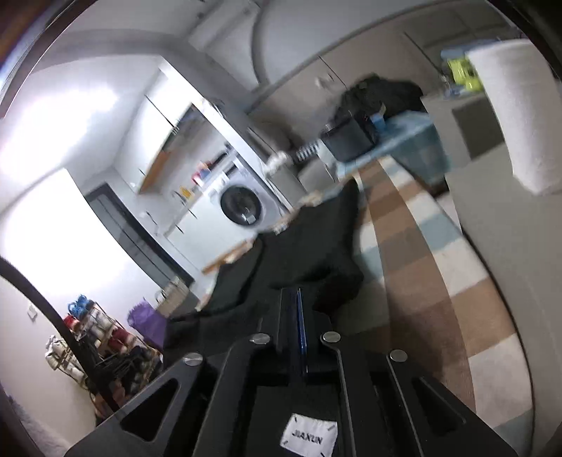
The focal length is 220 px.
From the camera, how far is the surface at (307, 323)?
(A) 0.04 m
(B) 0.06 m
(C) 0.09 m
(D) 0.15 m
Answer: C
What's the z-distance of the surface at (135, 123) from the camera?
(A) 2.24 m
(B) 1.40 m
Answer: A
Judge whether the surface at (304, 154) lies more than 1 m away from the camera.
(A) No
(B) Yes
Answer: B
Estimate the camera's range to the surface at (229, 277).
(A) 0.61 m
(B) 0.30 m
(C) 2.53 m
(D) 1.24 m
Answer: A
